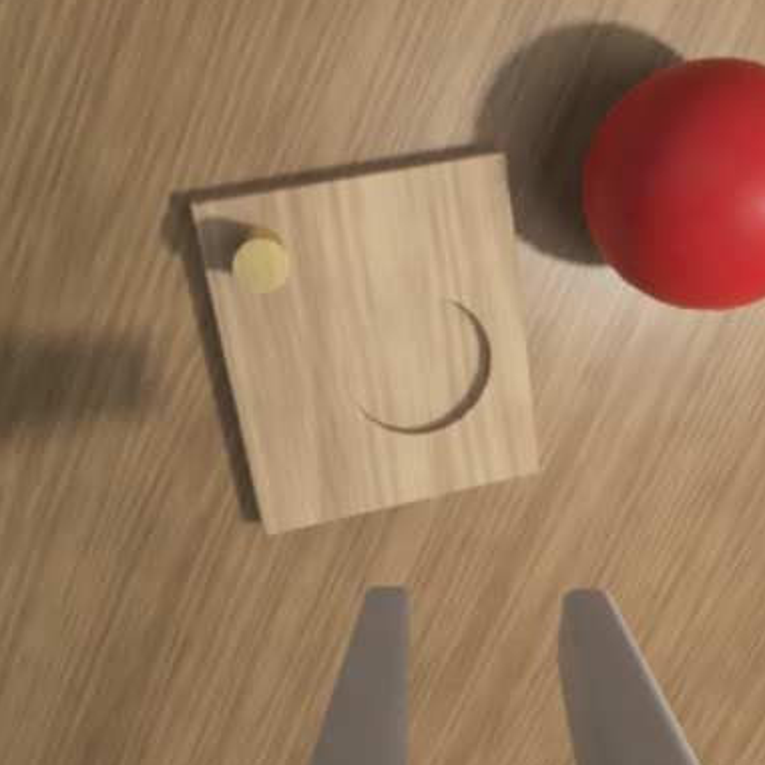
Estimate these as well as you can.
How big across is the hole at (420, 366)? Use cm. 3.7 cm
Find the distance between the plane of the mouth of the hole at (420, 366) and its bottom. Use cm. 0.4 cm
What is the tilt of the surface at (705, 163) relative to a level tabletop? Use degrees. 37 degrees
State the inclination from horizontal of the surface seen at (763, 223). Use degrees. 9 degrees
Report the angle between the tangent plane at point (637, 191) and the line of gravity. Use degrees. 28 degrees
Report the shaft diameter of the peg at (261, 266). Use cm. 1.2 cm
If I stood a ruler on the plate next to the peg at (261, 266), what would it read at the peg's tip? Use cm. 1.5 cm
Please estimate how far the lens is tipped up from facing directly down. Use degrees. 23 degrees
